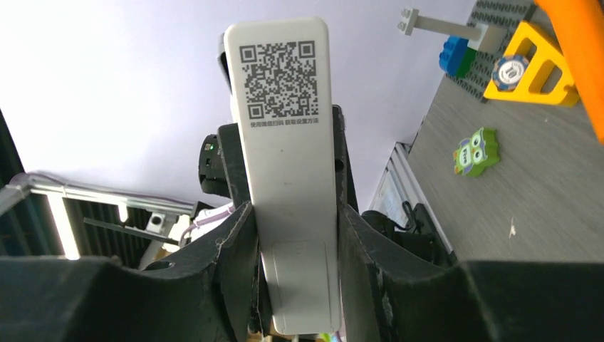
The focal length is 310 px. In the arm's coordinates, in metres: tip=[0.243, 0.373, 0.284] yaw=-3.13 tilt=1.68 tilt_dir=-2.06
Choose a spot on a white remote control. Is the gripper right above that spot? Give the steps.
White remote control: pixel (278, 50)
Going straight down, the gripper lands: right of the image
Gap right in the image ≈ 0.068 m, ignoring height (the point only appears left of the landing spot because of the viewpoint)
Gap up in the image ≈ -0.022 m
Image right, in the arm's axes = (cos(yaw), sin(yaw)) = (cos(-3.13), sin(-3.13)) = (-1.000, -0.012)
Image up, in the arm's axes = (-sin(yaw), cos(yaw)) = (0.012, -1.000)
Move = gap right × image right + gap up × image up = 0.068 × (-1.000, -0.012) + (-0.022) × (0.012, -1.000) = (-0.068, 0.021) m
Target = tip + move = (0.243, 0.373) + (-0.068, 0.021) = (0.175, 0.394) m
Length of the move = √((-0.068)² + 0.021²) = 0.071 m
Lined up (within 0.02 m)? 0.071 ≥ 0.02, so no
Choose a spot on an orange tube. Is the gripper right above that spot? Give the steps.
Orange tube: pixel (575, 16)
Going straight down, the gripper lands: right of the image
Gap right in the image ≈ 0.155 m, ignoring height (the point only appears left of the landing spot because of the viewpoint)
Gap up in the image ≈ 0.180 m
Image right, in the arm's axes = (cos(yaw), sin(yaw)) = (cos(-3.13), sin(-3.13)) = (-1.000, -0.012)
Image up, in the arm's axes = (-sin(yaw), cos(yaw)) = (0.012, -1.000)
Move = gap right × image right + gap up × image up = 0.155 × (-1.000, -0.012) + 0.180 × (0.012, -1.000) = (-0.153, -0.182) m
Target = tip + move = (0.243, 0.373) + (-0.153, -0.182) = (0.090, 0.191) m
Length of the move = √((-0.153)² + (-0.182)²) = 0.238 m
Lined up (within 0.02 m)? 0.238 ≥ 0.02, so no
